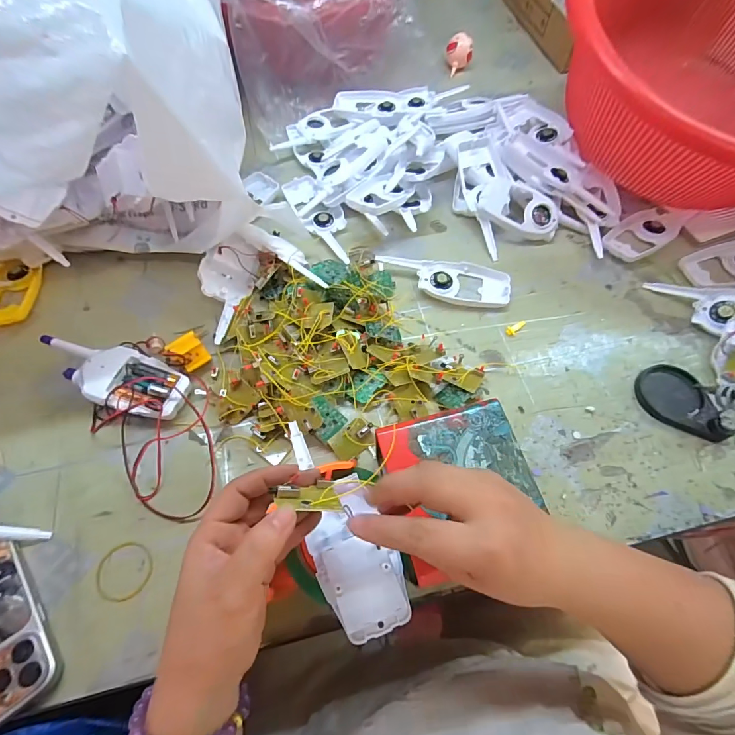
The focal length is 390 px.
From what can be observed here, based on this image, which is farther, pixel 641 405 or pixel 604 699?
pixel 641 405

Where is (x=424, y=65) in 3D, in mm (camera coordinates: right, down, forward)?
(92, -494, 645)

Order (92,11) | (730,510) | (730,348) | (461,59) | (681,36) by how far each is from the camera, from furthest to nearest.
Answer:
1. (461,59)
2. (681,36)
3. (730,348)
4. (730,510)
5. (92,11)

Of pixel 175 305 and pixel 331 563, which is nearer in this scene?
pixel 331 563

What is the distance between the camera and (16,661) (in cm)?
31.3

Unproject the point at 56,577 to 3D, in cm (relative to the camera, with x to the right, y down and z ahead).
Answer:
(-28.2, 19.0, 35.8)

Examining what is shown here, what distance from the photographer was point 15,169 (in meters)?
0.29

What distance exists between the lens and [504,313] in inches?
18.94

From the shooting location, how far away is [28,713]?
308mm

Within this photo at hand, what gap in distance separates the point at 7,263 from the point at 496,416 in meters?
0.61

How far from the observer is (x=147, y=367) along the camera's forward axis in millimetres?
423

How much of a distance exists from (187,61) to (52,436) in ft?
1.28

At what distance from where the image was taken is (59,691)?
0.32 metres

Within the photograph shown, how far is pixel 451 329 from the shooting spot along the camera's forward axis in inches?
18.59

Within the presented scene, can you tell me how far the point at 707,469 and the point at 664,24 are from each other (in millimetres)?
646

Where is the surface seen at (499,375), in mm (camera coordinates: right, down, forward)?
(149, 9, 446)

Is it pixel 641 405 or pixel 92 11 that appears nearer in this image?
pixel 92 11

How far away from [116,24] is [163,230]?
0.26 m

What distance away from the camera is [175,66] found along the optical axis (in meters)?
0.32

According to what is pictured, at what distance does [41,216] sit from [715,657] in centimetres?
67.7

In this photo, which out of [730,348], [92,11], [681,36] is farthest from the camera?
[681,36]

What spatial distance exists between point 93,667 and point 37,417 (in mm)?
256

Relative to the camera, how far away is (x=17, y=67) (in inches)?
10.41
